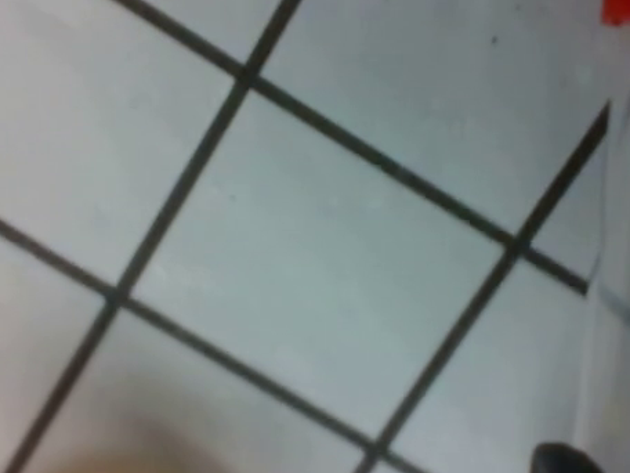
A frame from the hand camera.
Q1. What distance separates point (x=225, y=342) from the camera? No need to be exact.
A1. 14cm

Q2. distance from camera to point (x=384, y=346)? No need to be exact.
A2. 14cm

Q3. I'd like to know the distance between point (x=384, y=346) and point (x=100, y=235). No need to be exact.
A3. 5cm

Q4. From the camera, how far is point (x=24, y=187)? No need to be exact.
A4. 14cm

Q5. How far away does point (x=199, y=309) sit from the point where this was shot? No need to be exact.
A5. 14cm

